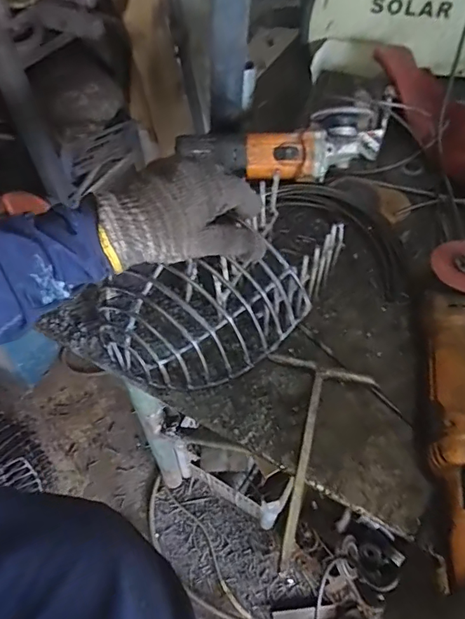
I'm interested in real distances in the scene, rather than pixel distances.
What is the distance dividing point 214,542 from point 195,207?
107.6 cm

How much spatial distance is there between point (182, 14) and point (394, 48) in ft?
1.793

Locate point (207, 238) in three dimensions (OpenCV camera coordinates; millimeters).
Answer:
(-23, -66, 415)

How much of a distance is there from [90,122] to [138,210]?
1157 millimetres

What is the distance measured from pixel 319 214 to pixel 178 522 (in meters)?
0.960

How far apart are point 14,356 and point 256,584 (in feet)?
2.990

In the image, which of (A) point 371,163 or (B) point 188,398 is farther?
(A) point 371,163

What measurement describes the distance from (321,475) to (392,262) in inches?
11.86

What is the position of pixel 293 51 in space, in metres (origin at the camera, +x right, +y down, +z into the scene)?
(0.116, -0.488, 0.854)

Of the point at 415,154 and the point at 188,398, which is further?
the point at 415,154

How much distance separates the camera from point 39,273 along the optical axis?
1.221 ft

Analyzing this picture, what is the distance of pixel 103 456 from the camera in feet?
4.401

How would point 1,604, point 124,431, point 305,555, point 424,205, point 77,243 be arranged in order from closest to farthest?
point 1,604
point 77,243
point 424,205
point 305,555
point 124,431

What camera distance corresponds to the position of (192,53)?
1142 millimetres

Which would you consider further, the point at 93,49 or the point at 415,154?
the point at 93,49

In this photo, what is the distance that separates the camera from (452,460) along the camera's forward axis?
40.3 cm

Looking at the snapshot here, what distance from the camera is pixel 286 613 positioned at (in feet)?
3.652

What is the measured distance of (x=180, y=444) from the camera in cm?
108.2

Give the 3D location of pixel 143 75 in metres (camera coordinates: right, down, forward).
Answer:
(-0.233, -0.612, 1.180)

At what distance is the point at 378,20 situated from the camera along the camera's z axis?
74.8 cm

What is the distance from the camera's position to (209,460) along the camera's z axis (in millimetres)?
1174

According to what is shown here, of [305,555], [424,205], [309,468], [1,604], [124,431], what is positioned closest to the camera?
[1,604]

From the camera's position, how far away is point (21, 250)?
36.4 centimetres
